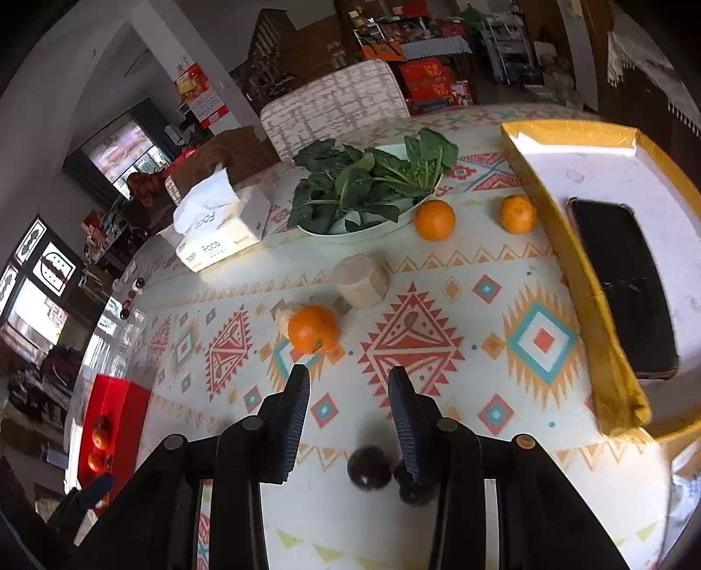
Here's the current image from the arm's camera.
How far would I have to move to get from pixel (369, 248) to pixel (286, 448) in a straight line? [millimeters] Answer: 201 millimeters
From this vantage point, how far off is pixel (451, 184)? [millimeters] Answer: 251 millimeters
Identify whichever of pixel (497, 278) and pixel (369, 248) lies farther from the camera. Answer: pixel (369, 248)
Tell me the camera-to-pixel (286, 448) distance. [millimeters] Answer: 72 millimeters
